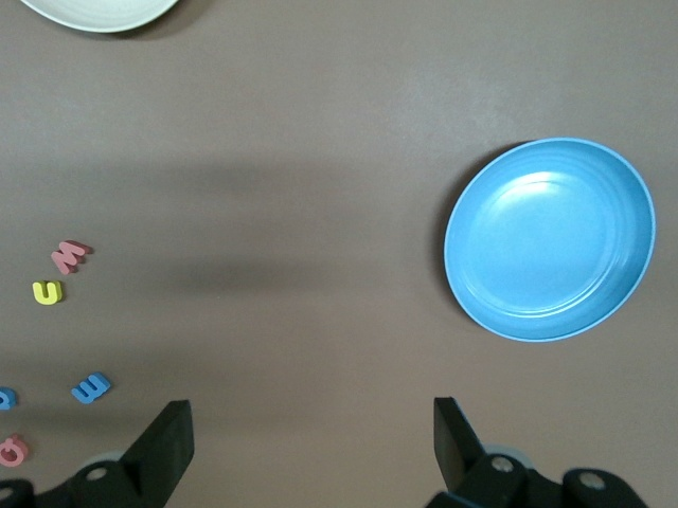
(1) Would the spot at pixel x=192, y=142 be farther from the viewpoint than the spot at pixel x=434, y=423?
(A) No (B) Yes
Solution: B
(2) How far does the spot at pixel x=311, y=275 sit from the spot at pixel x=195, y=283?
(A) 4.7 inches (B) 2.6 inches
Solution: A
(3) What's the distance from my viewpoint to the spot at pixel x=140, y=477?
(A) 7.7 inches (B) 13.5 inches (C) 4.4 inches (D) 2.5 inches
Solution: C
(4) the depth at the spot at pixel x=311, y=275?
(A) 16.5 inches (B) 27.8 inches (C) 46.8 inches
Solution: A
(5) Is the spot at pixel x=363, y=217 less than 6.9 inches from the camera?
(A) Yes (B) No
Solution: B
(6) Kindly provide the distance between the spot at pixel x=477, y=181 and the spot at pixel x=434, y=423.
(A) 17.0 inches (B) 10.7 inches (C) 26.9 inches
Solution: B
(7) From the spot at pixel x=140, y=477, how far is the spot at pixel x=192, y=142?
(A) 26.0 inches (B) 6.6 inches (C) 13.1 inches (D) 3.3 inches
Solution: C
